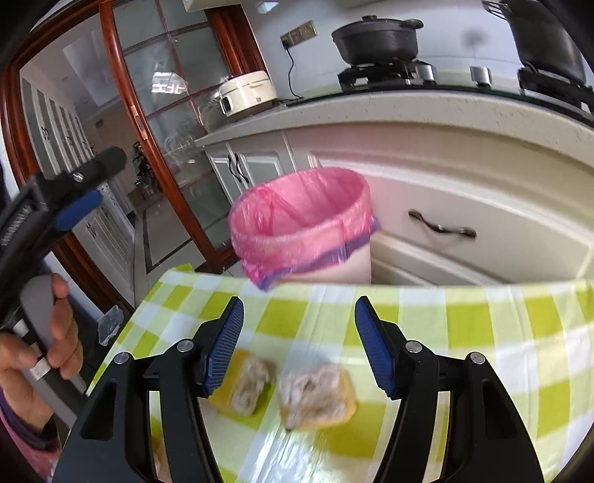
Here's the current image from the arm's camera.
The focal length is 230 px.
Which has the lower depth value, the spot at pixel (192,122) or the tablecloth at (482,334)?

tablecloth at (482,334)

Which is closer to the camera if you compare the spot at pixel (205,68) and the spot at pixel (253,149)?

spot at pixel (253,149)

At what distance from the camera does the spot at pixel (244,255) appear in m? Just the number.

0.341

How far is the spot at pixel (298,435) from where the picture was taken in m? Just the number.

0.159

